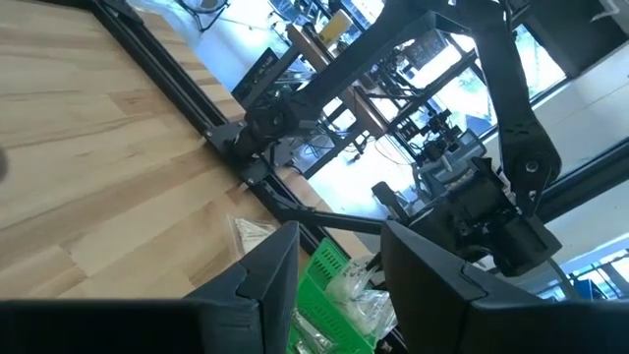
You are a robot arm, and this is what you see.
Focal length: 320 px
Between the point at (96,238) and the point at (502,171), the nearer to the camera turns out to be the point at (96,238).
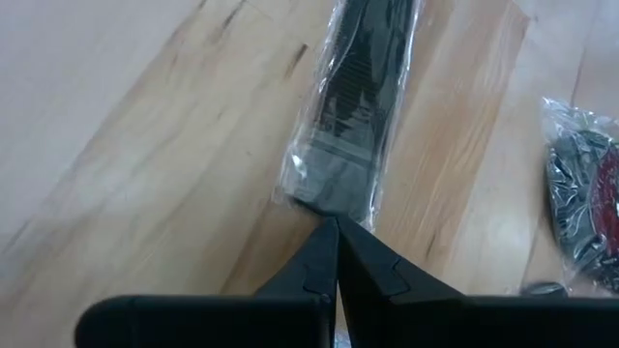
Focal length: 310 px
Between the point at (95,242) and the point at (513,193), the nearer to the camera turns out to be the point at (95,242).
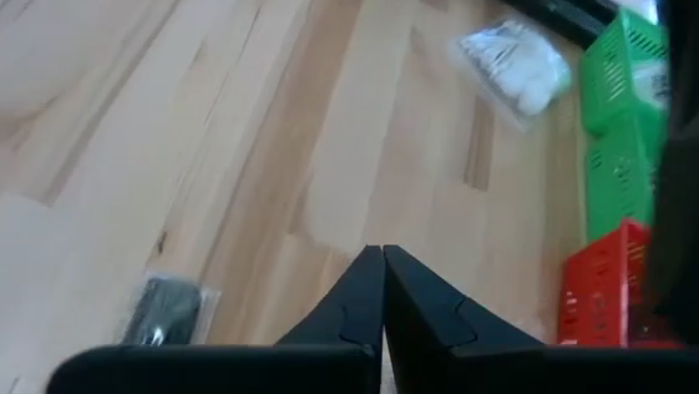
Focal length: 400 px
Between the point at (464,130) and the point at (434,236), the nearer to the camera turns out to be the point at (434,236).
